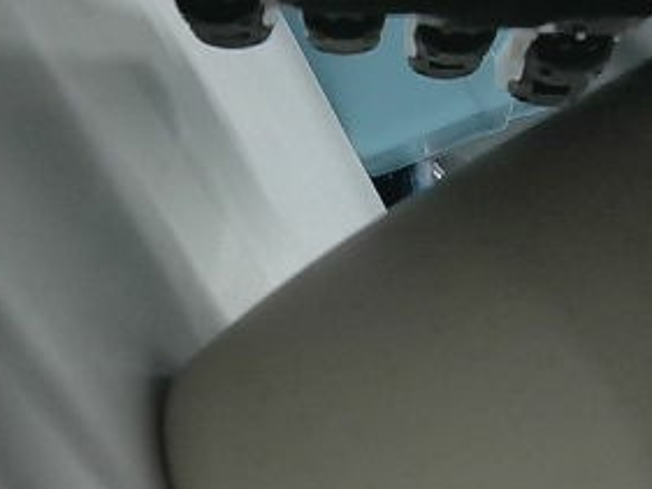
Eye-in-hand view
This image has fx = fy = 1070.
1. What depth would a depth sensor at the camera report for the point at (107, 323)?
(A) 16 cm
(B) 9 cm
(A)
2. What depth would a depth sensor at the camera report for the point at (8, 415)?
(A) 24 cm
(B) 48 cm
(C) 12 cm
(C)
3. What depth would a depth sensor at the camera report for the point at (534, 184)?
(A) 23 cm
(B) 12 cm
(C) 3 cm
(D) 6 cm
(B)
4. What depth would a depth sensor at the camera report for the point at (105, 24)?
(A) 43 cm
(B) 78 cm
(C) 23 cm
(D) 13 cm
(C)
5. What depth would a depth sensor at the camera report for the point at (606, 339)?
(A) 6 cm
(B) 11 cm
(B)
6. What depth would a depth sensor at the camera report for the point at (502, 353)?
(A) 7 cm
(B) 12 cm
(B)
